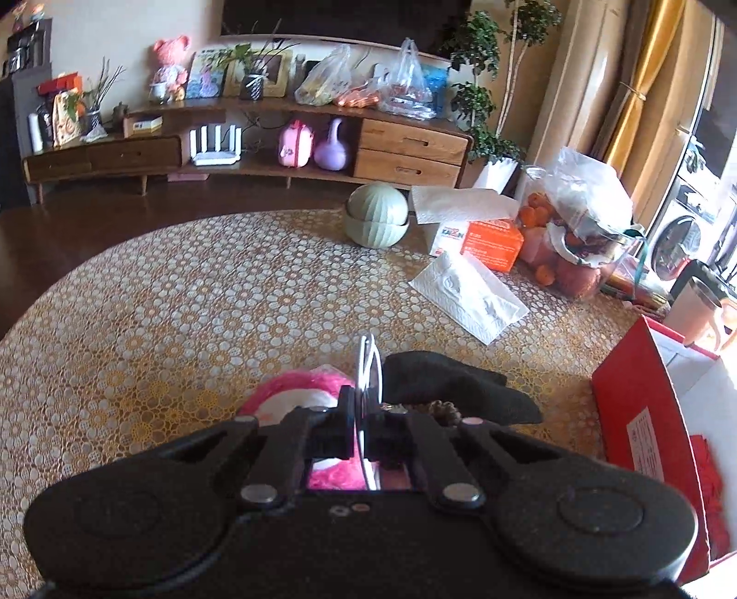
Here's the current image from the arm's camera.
Operator: Which sits closer to the camera, the loose white tissue seen at (470, 297) or the pink figurine seen at (169, 67), in this frame?
Robot: The loose white tissue
Operator: camera to the low wooden sideboard seen at (406, 152) distance pls
Give it in mm.
Robot: Approximately 1405 mm
Operator: From where this photo was taken, how far away is the pale green ribbed jar seen at (377, 221) (mm)?
Robot: Approximately 421 mm
Operator: Now find how far the pink figurine seen at (169, 67) is from the loose white tissue seen at (470, 297). Give it in mm.
Robot: Approximately 1808 mm
